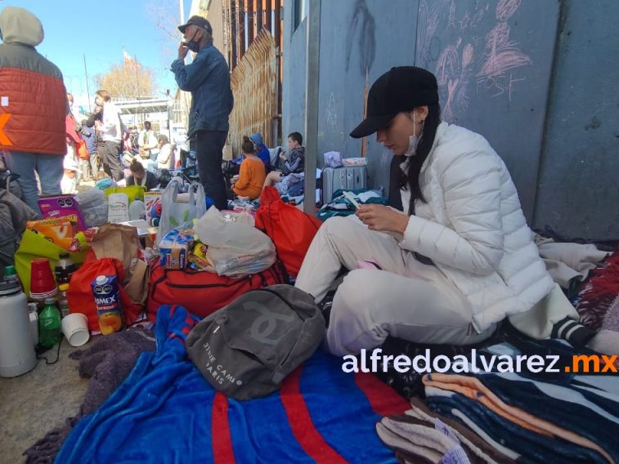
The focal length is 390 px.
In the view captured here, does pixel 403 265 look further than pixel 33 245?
No

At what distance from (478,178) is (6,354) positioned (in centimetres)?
229

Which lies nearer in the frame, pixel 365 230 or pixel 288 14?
pixel 365 230

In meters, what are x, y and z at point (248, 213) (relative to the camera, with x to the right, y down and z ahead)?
(-0.48, -0.14, 3.00)

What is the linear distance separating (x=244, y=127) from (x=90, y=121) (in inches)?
218

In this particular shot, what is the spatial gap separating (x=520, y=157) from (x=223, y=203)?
3073 millimetres

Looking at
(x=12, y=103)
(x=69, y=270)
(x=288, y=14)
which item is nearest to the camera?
(x=69, y=270)

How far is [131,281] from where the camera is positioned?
8.29ft

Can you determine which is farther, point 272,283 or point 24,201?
point 24,201

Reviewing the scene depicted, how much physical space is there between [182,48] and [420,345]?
4059 mm

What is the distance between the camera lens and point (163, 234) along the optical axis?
3.15 m

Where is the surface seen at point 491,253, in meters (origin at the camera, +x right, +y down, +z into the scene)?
(0.69, 0.08, 1.57)

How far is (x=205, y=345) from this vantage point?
179 centimetres

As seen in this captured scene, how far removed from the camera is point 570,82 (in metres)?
2.32

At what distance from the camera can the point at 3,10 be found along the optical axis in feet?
10.8

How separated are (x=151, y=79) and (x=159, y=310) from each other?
40.8 meters

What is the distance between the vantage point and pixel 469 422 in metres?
1.25

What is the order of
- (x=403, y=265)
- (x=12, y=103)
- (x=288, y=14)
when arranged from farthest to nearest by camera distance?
(x=288, y=14), (x=12, y=103), (x=403, y=265)

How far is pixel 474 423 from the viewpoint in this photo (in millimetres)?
1234

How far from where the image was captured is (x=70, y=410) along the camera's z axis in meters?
1.62

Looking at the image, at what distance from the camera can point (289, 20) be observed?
872 centimetres

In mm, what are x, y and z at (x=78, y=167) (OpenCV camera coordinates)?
(-5591, -1569, 9045)

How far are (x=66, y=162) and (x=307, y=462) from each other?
887cm
